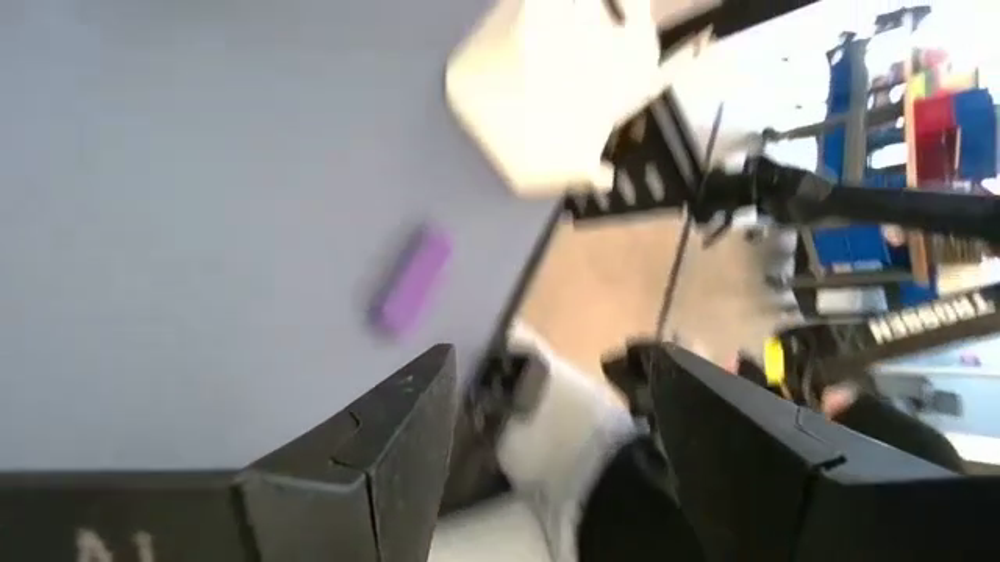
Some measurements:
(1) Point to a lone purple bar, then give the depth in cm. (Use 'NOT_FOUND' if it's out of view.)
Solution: column 410, row 281, 32.5 cm
